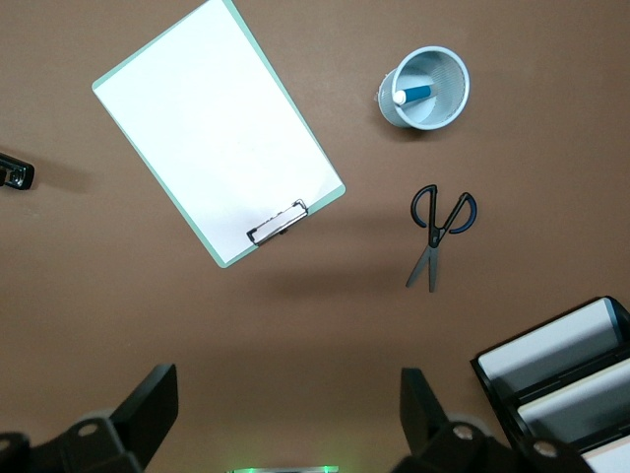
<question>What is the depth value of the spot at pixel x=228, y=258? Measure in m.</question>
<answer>Approximately 0.569 m.</answer>
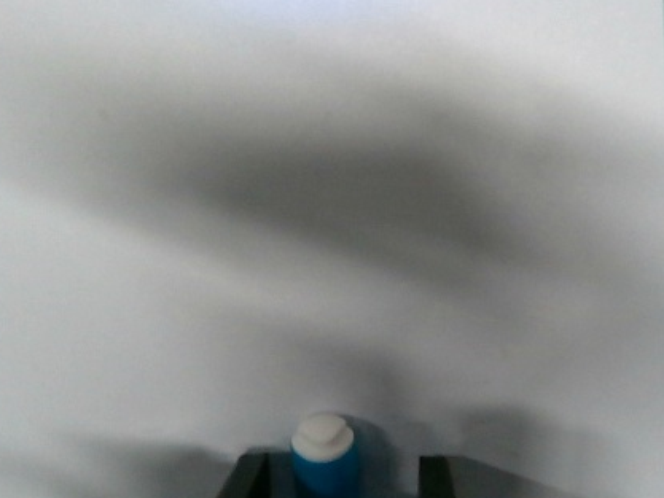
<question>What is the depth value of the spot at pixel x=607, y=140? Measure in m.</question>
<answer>Approximately 0.135 m.</answer>
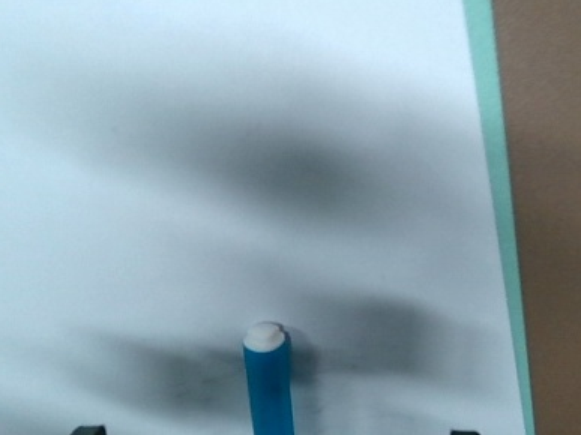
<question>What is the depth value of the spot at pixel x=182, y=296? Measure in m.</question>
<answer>Approximately 0.218 m.</answer>
